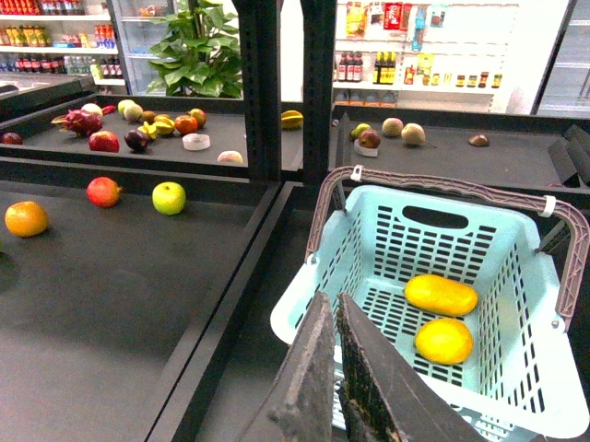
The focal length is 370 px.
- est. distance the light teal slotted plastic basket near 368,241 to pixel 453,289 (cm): 16.7
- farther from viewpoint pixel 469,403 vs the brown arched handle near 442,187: brown arched handle near 442,187
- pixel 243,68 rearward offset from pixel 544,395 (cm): 47.2
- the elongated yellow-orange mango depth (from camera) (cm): 61.6
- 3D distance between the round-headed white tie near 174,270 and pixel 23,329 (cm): not found
